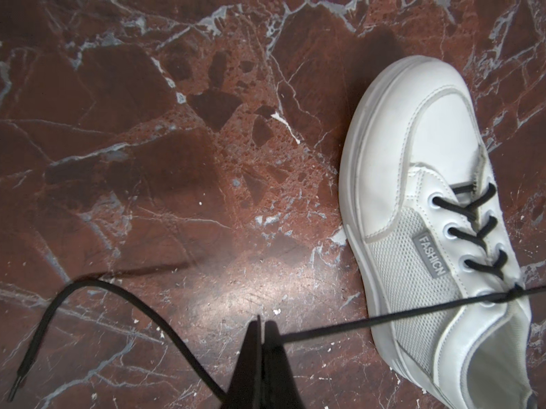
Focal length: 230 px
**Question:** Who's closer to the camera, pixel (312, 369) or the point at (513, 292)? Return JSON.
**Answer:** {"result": "point at (513, 292)"}

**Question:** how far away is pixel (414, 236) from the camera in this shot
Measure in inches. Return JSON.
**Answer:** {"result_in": 5.8}

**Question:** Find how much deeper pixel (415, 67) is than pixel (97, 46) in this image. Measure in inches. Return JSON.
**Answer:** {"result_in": 0.9}

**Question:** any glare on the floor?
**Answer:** yes, near the bottom centre

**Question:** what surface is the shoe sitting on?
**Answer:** a reddish-brown marbled floor

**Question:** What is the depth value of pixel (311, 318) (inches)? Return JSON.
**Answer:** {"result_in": 7.7}

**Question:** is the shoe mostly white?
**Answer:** Yes, the shoe is mostly white.

